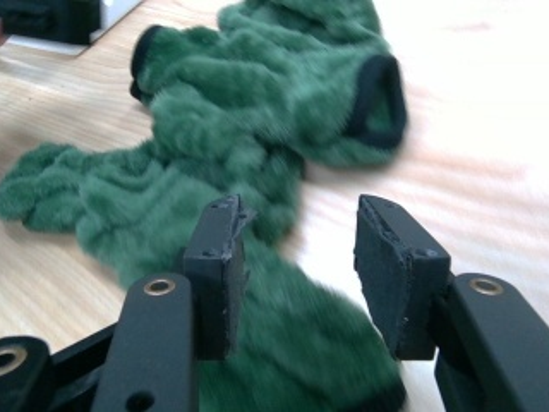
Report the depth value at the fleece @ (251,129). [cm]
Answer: ~18.1 cm.
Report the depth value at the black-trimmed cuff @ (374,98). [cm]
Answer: ~17.5 cm.
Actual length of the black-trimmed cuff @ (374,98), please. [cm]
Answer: ~4.3 cm.
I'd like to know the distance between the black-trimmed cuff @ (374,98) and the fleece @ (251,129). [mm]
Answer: ~60 mm.
